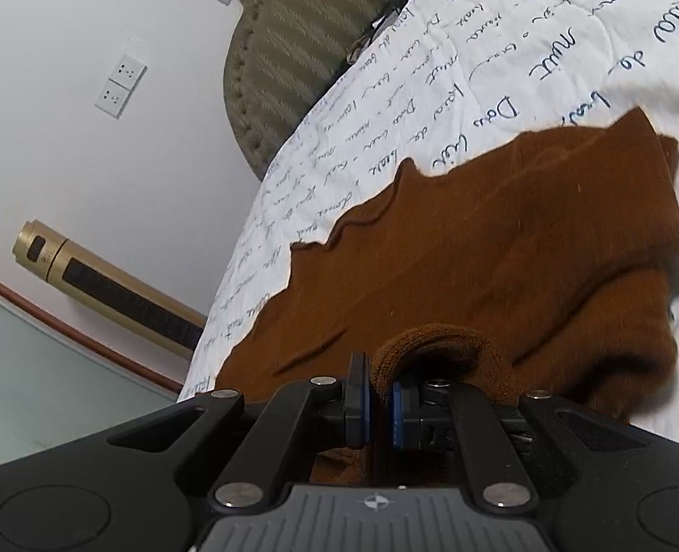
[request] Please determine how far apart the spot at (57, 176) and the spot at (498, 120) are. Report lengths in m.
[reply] ~1.317 metres
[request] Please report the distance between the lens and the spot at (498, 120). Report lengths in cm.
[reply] Somewhere near 26.9 centimetres.
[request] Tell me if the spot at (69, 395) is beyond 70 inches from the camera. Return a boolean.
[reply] false
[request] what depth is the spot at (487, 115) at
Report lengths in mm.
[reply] It's roughly 283 millimetres from the lens.
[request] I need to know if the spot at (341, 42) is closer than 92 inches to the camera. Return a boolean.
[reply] true
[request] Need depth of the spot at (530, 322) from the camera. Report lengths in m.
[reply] Roughly 0.154 metres from the viewpoint.
